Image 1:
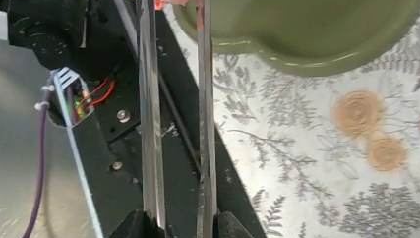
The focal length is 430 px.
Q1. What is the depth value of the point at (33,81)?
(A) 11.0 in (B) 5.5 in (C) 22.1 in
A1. C

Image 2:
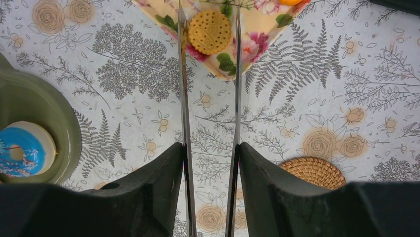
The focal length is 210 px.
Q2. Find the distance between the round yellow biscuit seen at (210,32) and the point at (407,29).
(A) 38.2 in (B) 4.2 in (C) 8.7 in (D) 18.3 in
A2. C

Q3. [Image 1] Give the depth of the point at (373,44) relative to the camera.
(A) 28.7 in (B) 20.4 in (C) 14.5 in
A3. C

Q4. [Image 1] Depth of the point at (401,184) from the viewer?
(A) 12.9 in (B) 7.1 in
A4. A

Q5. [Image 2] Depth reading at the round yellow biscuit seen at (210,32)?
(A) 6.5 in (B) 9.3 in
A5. B

